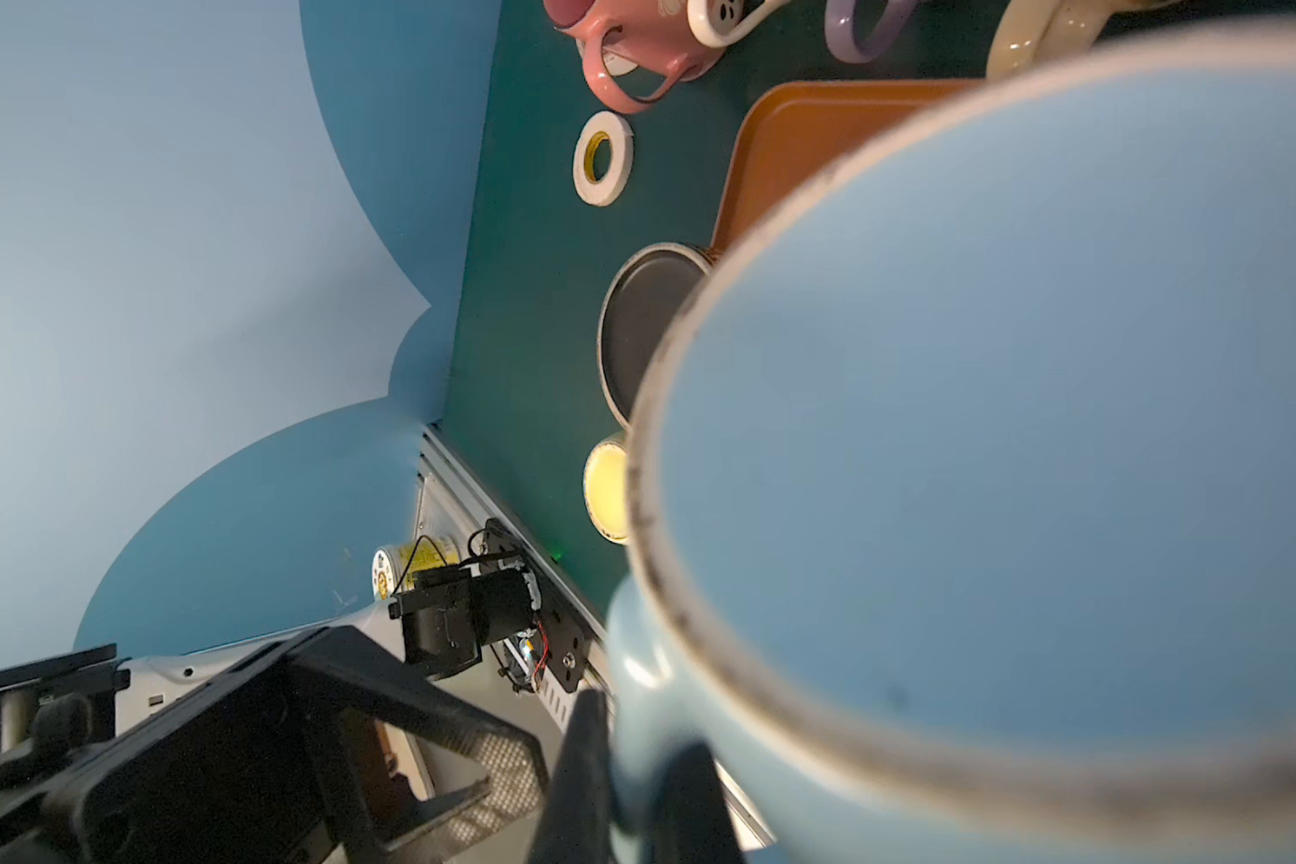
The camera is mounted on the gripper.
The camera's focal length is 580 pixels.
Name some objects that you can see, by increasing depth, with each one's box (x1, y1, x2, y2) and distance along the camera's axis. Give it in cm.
- orange tray: [705, 79, 982, 262]; 36.9 cm
- white tape roll: [572, 111, 633, 207]; 50.4 cm

